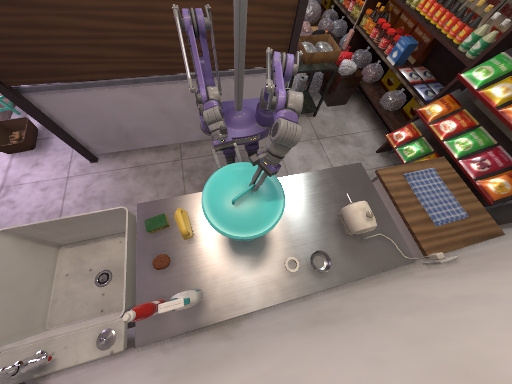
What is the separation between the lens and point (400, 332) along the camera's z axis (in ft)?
1.006

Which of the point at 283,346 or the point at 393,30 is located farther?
the point at 393,30

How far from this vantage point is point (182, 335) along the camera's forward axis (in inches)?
27.75

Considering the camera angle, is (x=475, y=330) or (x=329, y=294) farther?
(x=329, y=294)

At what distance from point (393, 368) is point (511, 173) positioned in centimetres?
184.3

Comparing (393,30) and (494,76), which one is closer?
(494,76)

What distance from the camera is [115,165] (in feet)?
6.433

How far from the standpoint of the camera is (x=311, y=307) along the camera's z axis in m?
0.607

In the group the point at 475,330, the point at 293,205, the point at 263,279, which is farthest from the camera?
the point at 293,205

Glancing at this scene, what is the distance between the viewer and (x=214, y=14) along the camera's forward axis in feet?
3.732

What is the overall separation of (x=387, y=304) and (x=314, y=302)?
0.886 ft

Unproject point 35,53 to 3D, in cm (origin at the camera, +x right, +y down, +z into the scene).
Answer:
(-131.8, -82.8, 109.9)

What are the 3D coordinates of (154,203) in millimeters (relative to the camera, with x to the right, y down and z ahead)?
(-517, 59, 937)

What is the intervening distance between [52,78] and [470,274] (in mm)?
2303

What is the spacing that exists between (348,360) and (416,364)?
83 millimetres

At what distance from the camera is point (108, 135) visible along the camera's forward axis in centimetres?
178.0

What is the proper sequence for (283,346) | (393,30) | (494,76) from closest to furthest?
(283,346), (494,76), (393,30)

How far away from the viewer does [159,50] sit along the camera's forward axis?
1.234 m

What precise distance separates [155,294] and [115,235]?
613mm

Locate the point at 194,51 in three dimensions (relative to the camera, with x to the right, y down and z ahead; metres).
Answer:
(-0.257, -0.587, 0.768)

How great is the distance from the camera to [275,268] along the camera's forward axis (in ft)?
2.793

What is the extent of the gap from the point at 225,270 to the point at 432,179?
132.3 centimetres

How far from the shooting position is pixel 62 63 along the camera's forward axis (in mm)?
1172
